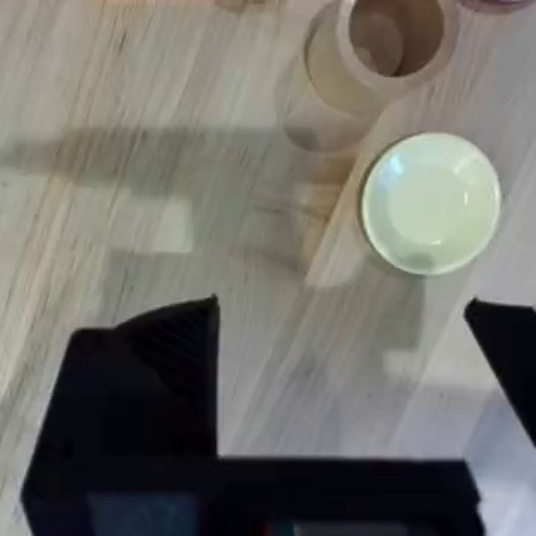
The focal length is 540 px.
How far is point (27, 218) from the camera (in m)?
0.31
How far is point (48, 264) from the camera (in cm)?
31.0
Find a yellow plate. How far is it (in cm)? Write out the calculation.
Position in the image: (431, 201)
Opposite edges: (359, 203), (501, 203)
Apparent size = 501 - 359 = 142 px
Real size ≈ 8.1 cm
Distance = focal length · real size / apparent size = 540 · 8.1 / 142 = 30.8 cm
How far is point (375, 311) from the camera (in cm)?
32.4
